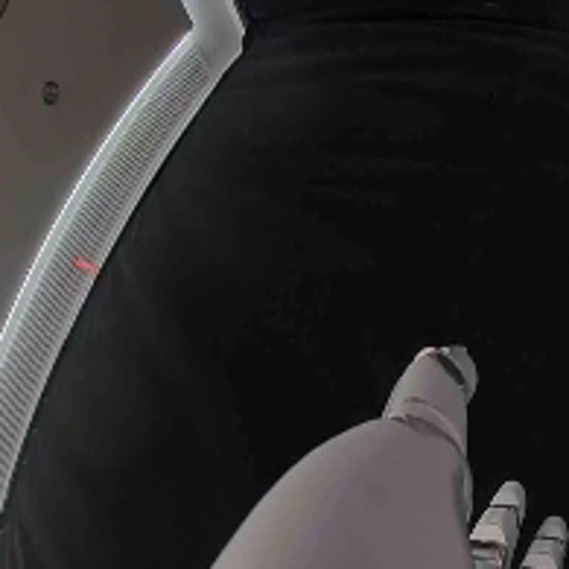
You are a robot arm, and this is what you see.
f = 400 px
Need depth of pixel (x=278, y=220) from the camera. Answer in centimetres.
The depth is 98 cm.

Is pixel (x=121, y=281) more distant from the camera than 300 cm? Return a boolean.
False

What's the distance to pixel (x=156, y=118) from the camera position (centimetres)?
Roughly 153 cm from the viewpoint.

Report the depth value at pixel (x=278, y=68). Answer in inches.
Around 56 in.

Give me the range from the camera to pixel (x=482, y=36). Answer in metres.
Looks like 0.97 m.

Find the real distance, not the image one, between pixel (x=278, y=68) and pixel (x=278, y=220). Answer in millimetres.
About 673 mm, straight-line.

